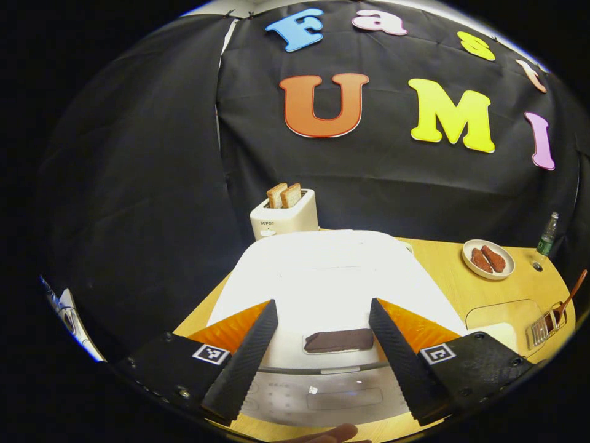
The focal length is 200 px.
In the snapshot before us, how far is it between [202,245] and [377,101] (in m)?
0.879

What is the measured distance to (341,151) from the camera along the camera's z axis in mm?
596

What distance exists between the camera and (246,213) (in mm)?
829

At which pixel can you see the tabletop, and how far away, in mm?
[478, 295], 262 mm

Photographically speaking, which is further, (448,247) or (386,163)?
(386,163)

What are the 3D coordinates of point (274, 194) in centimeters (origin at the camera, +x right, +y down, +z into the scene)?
(-5.2, -7.4, 47.5)

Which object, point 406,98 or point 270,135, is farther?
point 270,135

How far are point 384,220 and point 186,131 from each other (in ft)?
2.665

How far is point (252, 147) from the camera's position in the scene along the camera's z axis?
0.683 meters

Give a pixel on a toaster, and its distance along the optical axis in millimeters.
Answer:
(284, 215), 426 millimeters

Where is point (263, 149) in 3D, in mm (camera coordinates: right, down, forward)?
(-126, -300, 675)

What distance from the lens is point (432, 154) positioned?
0.483m

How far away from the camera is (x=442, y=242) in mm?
487

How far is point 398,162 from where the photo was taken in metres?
0.542

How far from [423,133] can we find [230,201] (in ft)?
2.573

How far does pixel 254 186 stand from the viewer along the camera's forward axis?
767 mm

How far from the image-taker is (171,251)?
642mm

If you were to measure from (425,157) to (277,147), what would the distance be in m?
0.511

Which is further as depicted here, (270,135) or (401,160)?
(270,135)
